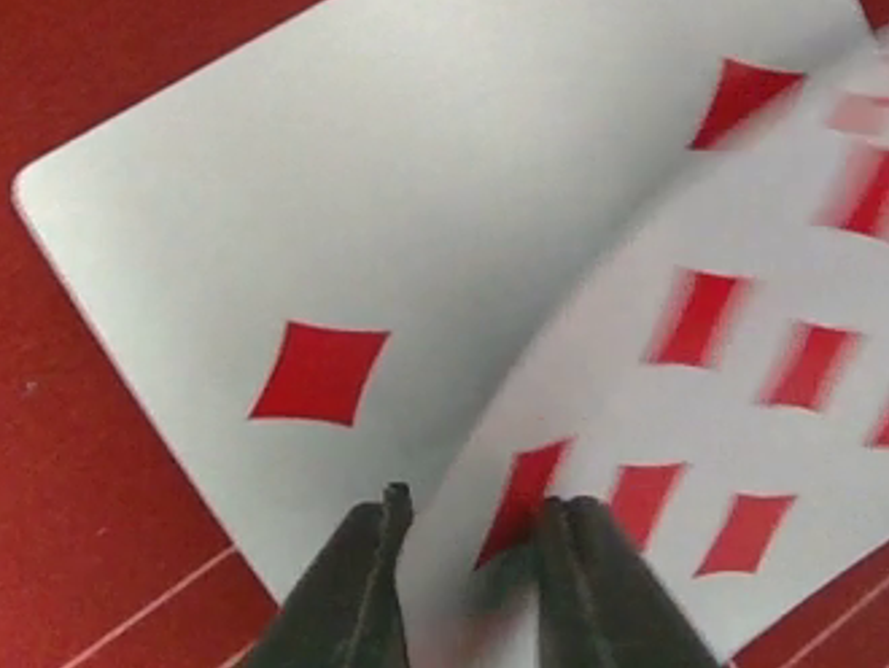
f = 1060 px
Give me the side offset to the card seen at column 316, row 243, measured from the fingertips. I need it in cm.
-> left: 1.6 centimetres
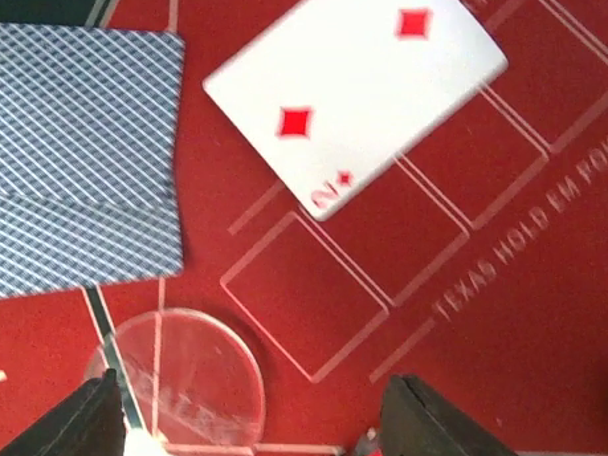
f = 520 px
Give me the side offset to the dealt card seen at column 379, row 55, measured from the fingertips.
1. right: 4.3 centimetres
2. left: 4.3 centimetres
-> 1. right: 4.3 centimetres
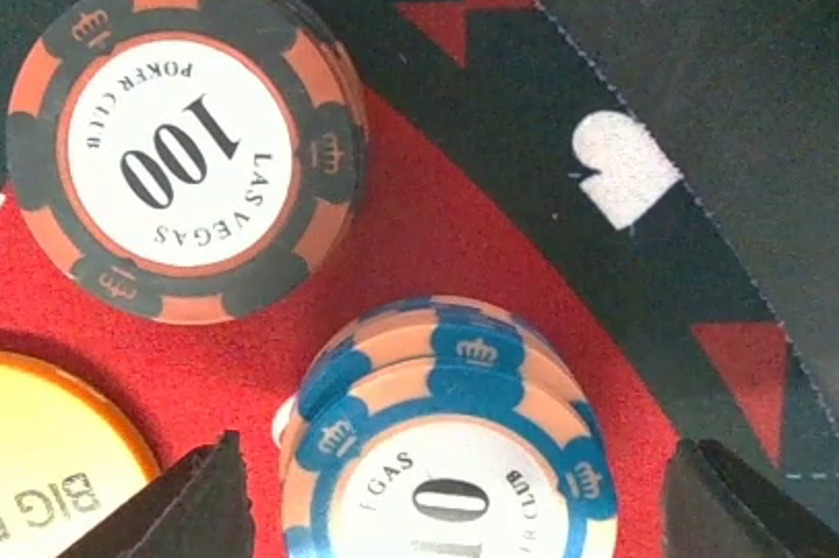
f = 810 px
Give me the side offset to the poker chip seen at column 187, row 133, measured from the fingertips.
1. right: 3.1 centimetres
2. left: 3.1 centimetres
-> 2. left: 3.1 centimetres
